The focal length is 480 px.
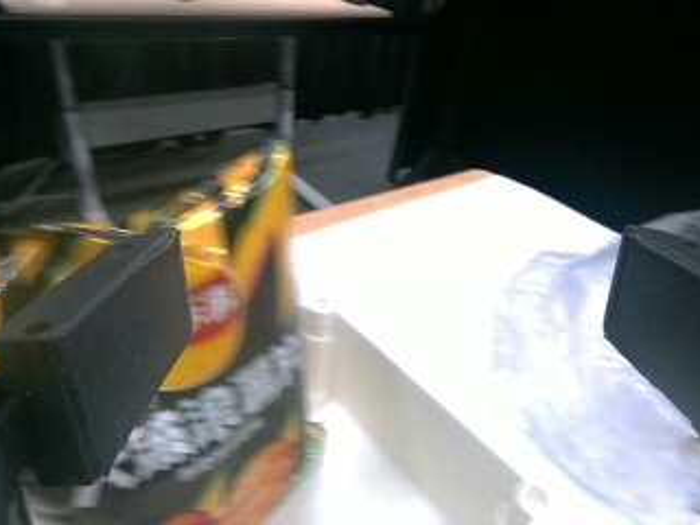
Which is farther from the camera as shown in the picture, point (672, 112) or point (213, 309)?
point (672, 112)

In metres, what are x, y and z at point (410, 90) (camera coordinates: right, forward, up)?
(0.201, 1.571, 0.571)

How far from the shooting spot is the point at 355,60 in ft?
8.440

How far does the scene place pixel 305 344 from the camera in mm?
337

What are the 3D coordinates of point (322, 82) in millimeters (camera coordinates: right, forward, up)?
(-145, 2558, 970)

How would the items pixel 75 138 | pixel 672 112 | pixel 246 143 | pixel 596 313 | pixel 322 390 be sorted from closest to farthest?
pixel 596 313 → pixel 322 390 → pixel 672 112 → pixel 75 138 → pixel 246 143

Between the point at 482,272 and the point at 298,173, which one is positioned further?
the point at 298,173

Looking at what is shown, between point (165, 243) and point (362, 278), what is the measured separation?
40.0 centimetres

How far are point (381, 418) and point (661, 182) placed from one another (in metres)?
1.214

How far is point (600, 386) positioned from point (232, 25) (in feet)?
3.672

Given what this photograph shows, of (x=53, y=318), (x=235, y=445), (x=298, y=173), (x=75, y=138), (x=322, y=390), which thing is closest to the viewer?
(x=53, y=318)

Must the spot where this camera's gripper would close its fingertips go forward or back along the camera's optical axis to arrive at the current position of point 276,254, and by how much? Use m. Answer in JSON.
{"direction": "forward", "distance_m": 0.104}

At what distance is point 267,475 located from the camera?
0.763ft

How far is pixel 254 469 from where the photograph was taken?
22.6 centimetres

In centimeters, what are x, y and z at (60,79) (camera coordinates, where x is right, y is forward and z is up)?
(-84.5, 140.7, 53.3)

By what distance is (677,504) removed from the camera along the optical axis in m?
0.319

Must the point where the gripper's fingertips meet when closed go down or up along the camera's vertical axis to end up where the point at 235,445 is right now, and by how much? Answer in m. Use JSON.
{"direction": "down", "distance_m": 0.086}

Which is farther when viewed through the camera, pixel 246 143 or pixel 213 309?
pixel 246 143

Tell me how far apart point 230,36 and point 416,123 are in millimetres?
728

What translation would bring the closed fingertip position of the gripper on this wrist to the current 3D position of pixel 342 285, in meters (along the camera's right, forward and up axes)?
(-0.016, 0.367, -0.027)

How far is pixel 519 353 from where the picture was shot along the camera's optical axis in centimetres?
36.6

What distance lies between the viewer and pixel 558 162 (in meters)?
1.438

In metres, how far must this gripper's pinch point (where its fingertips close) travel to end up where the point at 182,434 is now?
0.140

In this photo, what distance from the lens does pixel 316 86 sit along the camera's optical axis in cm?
254.8

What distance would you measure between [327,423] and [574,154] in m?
1.324

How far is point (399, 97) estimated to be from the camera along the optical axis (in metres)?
2.896

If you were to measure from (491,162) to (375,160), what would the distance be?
0.793 metres
